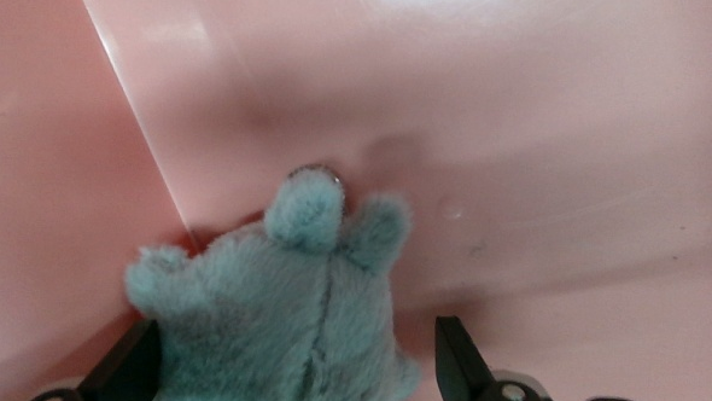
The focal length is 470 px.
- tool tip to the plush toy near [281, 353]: 0.029 meters
